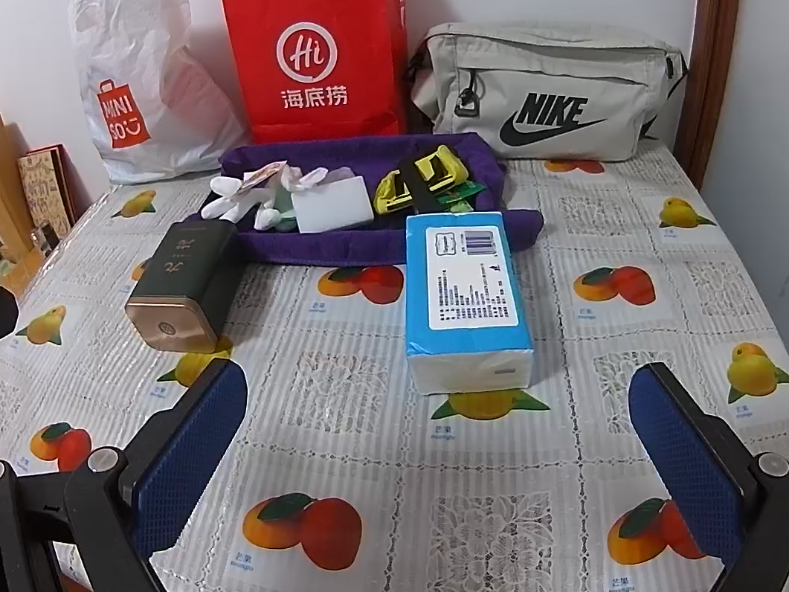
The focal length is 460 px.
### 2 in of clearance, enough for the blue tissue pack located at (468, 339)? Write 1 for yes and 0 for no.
0

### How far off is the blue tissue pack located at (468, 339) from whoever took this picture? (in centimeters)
31.2 cm

